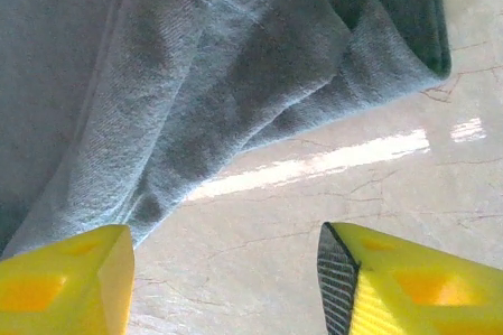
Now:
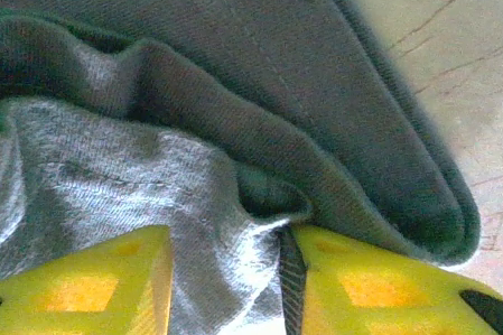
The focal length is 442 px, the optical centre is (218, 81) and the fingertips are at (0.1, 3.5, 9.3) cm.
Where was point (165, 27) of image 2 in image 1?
out of view
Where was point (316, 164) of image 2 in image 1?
[370, 3]
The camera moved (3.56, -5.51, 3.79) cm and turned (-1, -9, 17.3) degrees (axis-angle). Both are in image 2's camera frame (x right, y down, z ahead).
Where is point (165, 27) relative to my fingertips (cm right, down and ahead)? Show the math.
Same point in image 1: out of view, so can't triangulate
Estimated depth ≈ 8.2 cm
Right of the camera = (x - centre x) · depth / focal length = (165 - 218) · 8.2 / 442 = -1.0 cm
Down from the camera = (y - centre y) · depth / focal length = (27 - 81) · 8.2 / 442 = -1.0 cm
From the fingertips = (right, down, depth) - fingertips = (-1.0, -1.0, 8.2) - (0.1, 3.5, 9.3) = (-1.1, -4.5, -1.1) cm
Would the fingertips close on that exact spot? no
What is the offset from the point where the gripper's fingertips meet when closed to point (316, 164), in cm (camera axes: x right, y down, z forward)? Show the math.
Same point in image 1: (370, 3)
Lens distortion: small
Without the rotation = (370, 3) rotated by (1, 9, -17.3) degrees = (418, -66)
Shift in y = -66 - 164 = -230 px
Pixels from centre = -66 - 81 = -147 px
Depth = (focal length · move down - pixels from centre · move ahead) / shift = (442 · (-5.51) - (-147) · 3.79) / (-230) = (-2435.42 - (-557.13)) / (-230) = -1878.29 / (-230) = 8.2 cm
Right of the camera = (x - centre x) · depth / focal length = (316 - 218) · 8.2 / 442 = 1.8 cm
Down from the camera = (y - centre y) · depth / focal length = (164 - 81) · 8.2 / 442 = 1.5 cm
From the fingertips = (right, down, depth) - fingertips = (1.8, 1.5, 8.2) - (0.1, 3.5, 9.3) = (1.7, -2.0, -1.1) cm
Would the fingertips close on that exact spot? no
